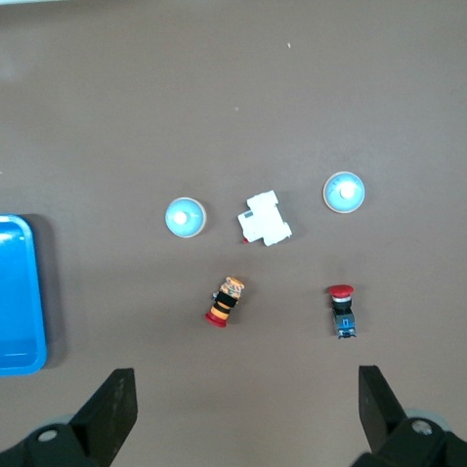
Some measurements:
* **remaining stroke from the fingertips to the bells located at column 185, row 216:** 42 centimetres.
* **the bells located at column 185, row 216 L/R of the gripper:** Left.
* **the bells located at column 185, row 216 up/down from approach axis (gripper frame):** 4 centimetres up.
